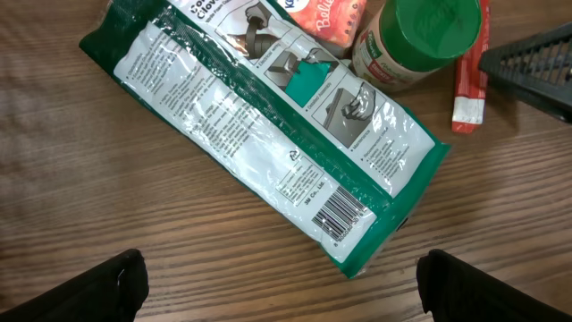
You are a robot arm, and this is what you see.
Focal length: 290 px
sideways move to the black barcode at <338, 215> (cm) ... 4.1 right
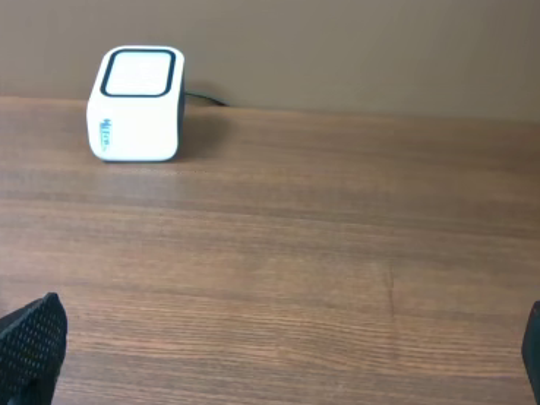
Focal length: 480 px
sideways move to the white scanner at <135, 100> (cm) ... 16.5 left
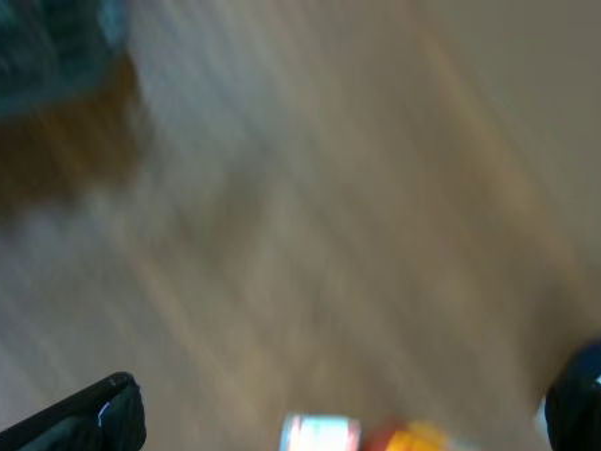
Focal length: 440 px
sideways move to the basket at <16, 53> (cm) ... 19.4 left
